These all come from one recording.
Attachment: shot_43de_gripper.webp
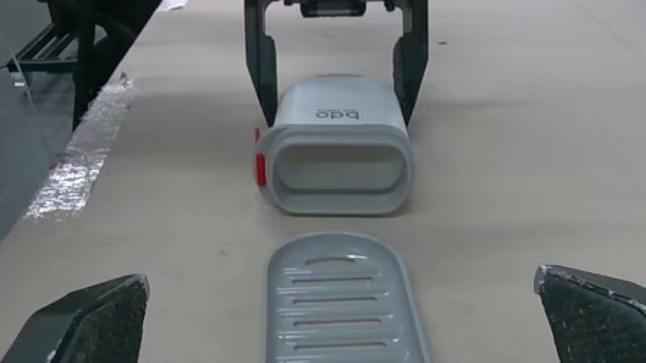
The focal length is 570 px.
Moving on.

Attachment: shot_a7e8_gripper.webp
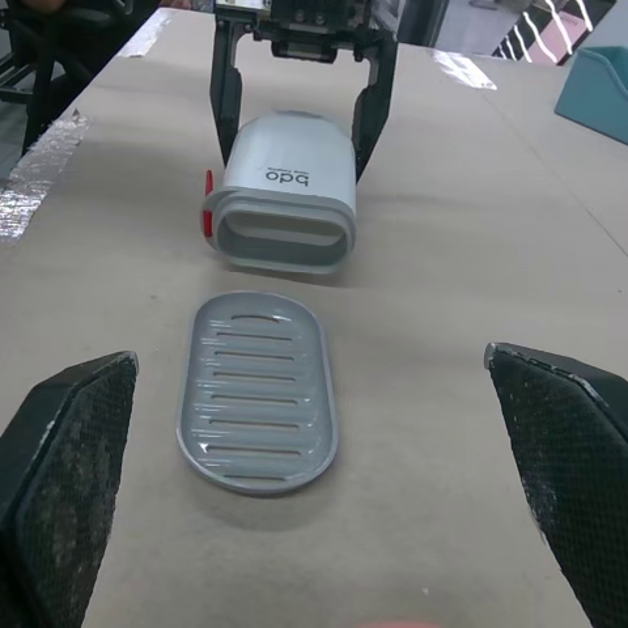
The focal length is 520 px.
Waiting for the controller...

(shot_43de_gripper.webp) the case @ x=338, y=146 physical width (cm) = 6.6
